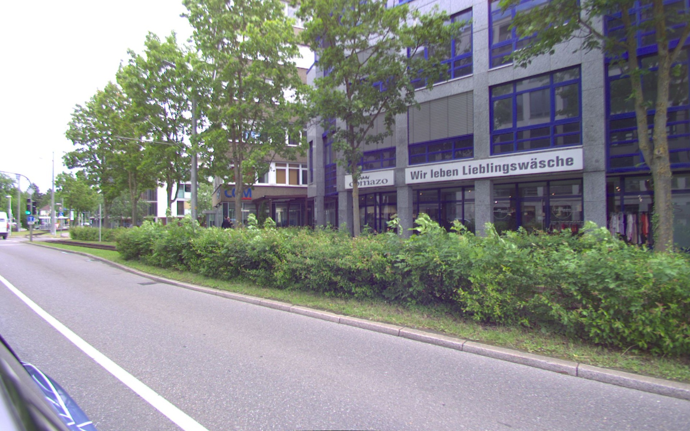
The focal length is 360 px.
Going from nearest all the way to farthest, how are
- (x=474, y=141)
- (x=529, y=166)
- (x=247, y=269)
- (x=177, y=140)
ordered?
(x=247, y=269), (x=529, y=166), (x=474, y=141), (x=177, y=140)

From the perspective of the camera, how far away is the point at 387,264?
19.4 ft

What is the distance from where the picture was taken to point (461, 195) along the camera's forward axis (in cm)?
1770

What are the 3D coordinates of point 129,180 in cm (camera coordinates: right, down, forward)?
(-1671, -259, 2857)

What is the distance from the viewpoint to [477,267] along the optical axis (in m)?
5.11

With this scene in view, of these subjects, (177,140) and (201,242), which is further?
(177,140)

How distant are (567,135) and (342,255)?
10618 mm

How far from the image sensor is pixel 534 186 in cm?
1621

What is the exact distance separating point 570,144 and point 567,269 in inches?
404

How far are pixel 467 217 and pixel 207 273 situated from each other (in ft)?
44.4

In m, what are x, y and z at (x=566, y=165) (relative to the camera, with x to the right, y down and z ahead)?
(7.91, -1.66, 12.50)

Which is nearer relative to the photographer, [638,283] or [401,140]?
[638,283]

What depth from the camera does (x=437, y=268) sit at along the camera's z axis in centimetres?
536

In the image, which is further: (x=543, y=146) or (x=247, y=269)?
(x=543, y=146)

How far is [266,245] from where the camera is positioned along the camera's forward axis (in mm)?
7888

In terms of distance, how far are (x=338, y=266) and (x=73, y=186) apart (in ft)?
247

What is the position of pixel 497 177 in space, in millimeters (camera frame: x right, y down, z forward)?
(6200, -1422, 14118)

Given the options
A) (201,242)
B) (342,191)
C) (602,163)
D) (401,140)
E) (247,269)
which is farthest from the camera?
(342,191)

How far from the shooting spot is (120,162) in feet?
93.2

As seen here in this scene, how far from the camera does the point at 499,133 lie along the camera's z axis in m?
14.2

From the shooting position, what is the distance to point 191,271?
1036 centimetres

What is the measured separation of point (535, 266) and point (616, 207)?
12488 millimetres

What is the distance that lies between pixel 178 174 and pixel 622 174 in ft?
76.3
